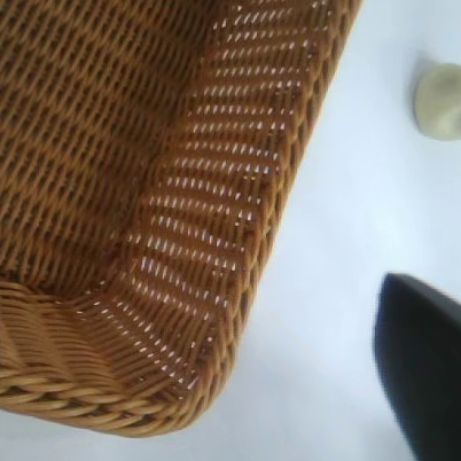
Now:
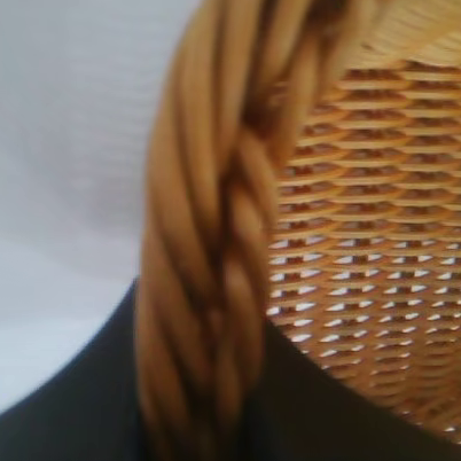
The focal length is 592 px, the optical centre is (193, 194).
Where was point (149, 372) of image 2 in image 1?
on the gripper
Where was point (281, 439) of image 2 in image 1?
on the gripper
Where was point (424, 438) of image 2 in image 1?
on the gripper
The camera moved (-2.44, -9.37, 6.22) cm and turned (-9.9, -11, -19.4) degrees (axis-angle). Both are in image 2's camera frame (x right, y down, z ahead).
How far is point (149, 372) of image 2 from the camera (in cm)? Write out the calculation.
In image 1: it moves with the camera, so can't triangulate
Estimated depth ≈ 8.2 cm
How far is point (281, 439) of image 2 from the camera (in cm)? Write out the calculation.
In image 1: it moves with the camera, so can't triangulate
Estimated depth ≈ 6.1 cm
